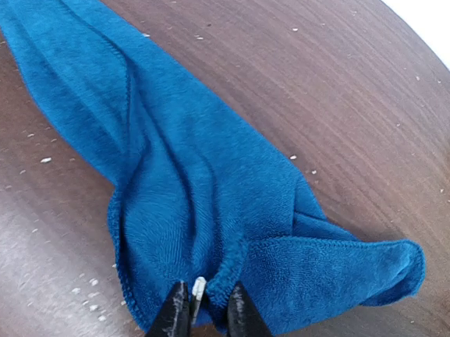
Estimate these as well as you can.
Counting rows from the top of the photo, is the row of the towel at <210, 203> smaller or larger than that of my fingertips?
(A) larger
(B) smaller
B
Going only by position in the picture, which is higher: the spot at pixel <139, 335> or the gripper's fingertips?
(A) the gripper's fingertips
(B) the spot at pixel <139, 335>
A
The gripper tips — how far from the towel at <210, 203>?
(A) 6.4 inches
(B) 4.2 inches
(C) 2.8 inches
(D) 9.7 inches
C
